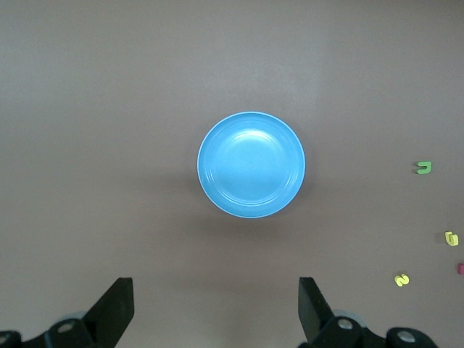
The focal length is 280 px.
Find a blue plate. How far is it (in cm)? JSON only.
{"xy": [251, 164], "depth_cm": 53.2}
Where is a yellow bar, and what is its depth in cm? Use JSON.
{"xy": [452, 238], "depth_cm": 53.7}
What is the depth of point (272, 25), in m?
0.491
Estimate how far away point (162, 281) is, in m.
0.591
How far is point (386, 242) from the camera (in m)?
0.554
